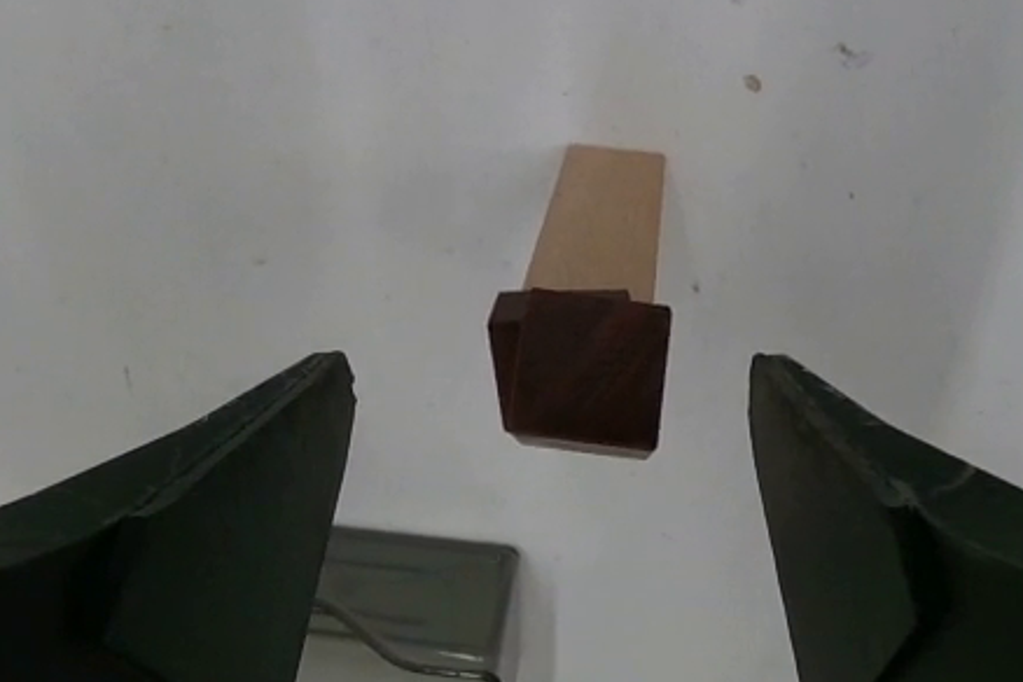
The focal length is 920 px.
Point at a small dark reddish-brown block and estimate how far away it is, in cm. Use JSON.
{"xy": [580, 356], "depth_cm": 18.6}
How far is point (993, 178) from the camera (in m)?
0.271
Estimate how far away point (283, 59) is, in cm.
27.5
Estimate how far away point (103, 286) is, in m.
0.324
